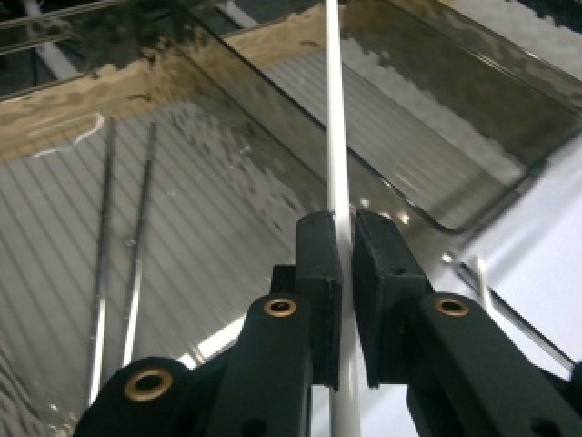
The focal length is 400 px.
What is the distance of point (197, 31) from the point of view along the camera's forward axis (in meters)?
0.258

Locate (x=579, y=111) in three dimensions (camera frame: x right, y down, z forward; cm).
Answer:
(19.9, -7.3, 26.3)

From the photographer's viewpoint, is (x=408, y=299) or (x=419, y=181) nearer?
(x=408, y=299)

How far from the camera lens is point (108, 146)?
284 mm

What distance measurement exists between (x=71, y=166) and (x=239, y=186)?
114 millimetres

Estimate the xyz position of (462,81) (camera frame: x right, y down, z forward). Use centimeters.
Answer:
(13.6, -10.9, 30.6)

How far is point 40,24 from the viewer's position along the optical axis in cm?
24.5

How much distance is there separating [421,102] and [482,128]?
0.060 metres

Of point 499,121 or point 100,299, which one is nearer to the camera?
point 100,299

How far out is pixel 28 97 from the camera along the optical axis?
27.0cm

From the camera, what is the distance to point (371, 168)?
0.195m

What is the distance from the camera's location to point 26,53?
0.253 meters

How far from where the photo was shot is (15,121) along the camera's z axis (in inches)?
10.75

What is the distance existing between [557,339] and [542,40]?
0.325 metres

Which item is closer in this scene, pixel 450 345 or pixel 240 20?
pixel 450 345

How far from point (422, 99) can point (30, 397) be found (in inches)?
13.30

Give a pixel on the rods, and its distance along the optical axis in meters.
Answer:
(104,246), 0.238 meters

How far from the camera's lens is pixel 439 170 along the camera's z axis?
30.8 cm
